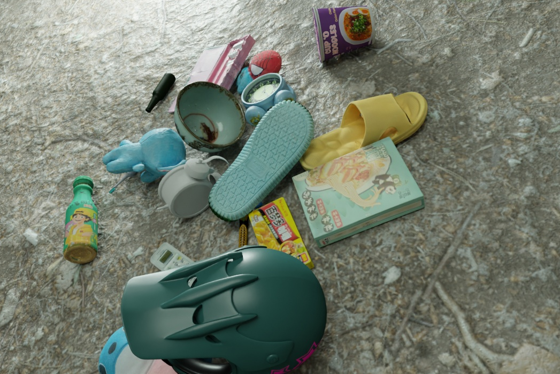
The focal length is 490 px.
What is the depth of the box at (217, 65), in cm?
122.4
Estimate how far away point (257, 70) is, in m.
1.12
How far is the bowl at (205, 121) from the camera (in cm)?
106.8
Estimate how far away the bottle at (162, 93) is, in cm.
126.8
